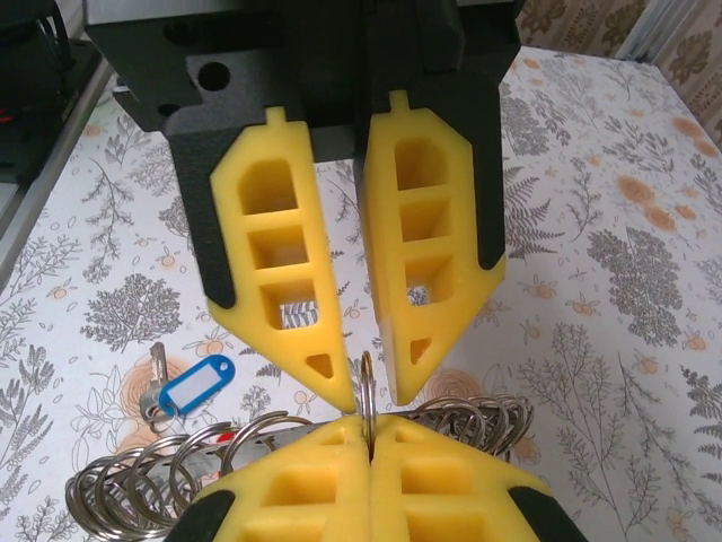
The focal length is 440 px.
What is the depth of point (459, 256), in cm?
9.3
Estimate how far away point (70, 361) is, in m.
0.27
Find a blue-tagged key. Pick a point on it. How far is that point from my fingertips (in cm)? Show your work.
Where the fingertips would meet: at (369, 438), depth ≈ 9.3 cm
Blue-tagged key: at (182, 395), depth ≈ 27.0 cm
Forward = object depth − fingertip depth = 27.0 − 9.3 = 17.7 cm
Right of the fingertips ≈ -11.3 cm
Down from the fingertips ≈ 4.1 cm
Distance = √(forward² + right² + down²) = √(17.7² + (-11.3)² + 4.1²) = 21.4 cm
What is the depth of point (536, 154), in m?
0.47
